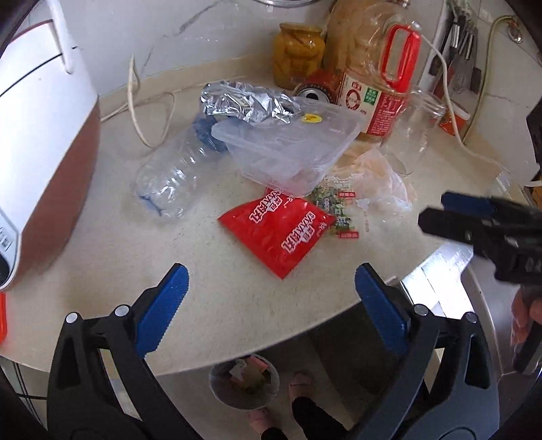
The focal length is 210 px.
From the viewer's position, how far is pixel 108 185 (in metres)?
0.223

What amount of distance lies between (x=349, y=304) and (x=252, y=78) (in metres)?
0.476

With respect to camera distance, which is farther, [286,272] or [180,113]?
[180,113]

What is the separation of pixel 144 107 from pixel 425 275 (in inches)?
22.04

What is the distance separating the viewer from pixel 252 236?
0.187 meters

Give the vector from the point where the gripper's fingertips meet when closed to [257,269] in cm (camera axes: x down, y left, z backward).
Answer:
(1.6, 1.3, -4.8)

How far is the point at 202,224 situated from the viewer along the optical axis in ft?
0.660

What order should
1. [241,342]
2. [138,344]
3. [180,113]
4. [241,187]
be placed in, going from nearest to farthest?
[138,344] < [241,342] < [241,187] < [180,113]

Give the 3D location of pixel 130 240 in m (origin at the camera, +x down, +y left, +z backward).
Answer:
(0.031, 0.150, -0.184)

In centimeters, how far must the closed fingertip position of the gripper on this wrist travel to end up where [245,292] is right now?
5.4

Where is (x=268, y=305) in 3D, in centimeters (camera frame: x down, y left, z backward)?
(7.8, 0.3, -16.1)

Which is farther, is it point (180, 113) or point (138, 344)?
point (180, 113)

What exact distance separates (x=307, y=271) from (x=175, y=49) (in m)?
0.494

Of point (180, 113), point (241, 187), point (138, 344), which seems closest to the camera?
point (138, 344)

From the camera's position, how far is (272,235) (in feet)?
0.606

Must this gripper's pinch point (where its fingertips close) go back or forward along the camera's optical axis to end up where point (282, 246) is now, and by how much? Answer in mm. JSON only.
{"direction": "forward", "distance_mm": 50}

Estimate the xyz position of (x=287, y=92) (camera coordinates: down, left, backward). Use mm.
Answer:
(-235, -29, -364)

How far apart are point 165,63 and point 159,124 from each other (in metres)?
0.185

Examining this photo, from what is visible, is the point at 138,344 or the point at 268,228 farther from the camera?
the point at 268,228

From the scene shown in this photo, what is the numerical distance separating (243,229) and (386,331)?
0.483 ft

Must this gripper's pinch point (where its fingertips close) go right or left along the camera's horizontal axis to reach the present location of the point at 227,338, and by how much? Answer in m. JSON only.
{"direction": "left", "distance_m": 0.036}

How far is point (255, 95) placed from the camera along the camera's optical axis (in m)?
0.184

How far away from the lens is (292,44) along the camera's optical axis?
11.15 inches

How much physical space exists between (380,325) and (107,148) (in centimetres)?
42.1

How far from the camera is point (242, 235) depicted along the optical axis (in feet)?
0.618

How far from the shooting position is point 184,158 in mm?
254

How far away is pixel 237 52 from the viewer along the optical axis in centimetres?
37.0
